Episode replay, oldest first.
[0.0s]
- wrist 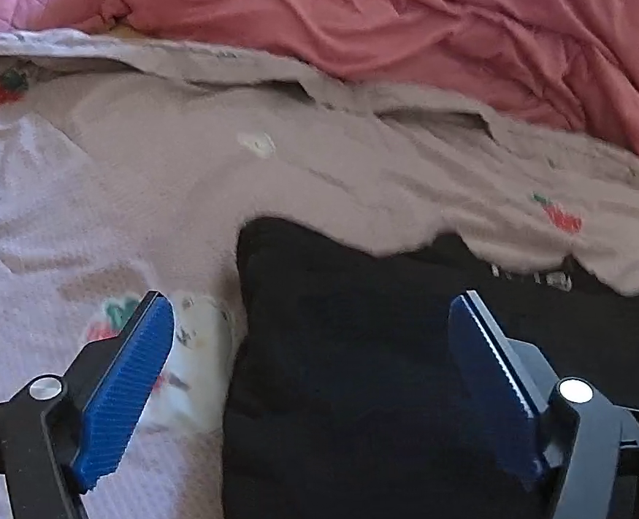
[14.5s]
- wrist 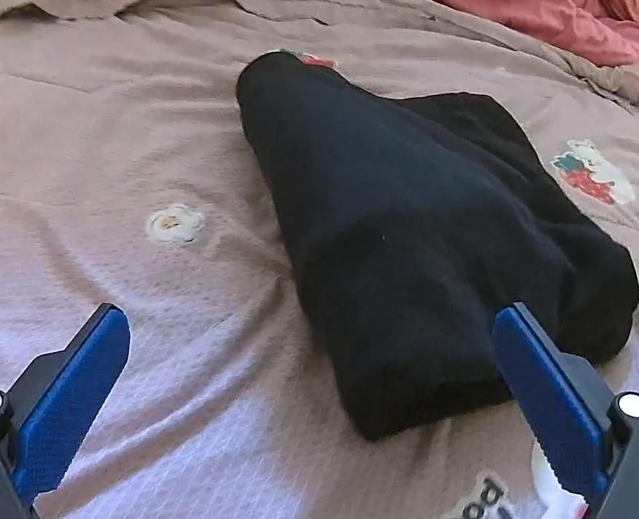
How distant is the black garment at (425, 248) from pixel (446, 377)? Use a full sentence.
Pixel (446, 377) and the black garment at (425, 248) sit about 51 mm from each other.
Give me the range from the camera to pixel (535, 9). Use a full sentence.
Pixel (535, 9) is at a depth of 521 mm.
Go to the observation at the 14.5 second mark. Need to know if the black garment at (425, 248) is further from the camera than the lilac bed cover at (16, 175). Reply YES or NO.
NO
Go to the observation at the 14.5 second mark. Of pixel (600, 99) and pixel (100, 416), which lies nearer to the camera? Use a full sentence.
When pixel (600, 99) and pixel (100, 416) are compared by distance to the camera, the closer is pixel (100, 416).
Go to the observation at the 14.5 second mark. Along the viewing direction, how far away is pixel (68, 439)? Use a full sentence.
Measured from the camera, pixel (68, 439) is 77 mm away.
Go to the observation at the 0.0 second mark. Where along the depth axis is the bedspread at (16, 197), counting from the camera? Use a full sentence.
From the look of it, the bedspread at (16, 197) is 259 mm from the camera.
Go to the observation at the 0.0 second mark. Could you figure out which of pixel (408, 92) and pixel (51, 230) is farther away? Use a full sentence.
Measured from the camera, the farther of pixel (408, 92) and pixel (51, 230) is pixel (408, 92).
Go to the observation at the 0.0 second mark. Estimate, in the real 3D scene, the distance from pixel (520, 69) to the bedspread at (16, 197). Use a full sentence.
A straight line from pixel (520, 69) to the bedspread at (16, 197) would be 603 mm long.
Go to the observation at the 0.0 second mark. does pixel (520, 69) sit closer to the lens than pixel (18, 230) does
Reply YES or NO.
NO
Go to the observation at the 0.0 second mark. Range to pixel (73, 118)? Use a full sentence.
In camera coordinates, pixel (73, 118) has a depth of 326 mm.
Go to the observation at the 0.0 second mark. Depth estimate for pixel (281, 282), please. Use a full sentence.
Along the camera's viewing axis, pixel (281, 282) is 237 mm out.
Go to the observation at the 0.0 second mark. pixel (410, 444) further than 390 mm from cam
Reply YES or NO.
NO
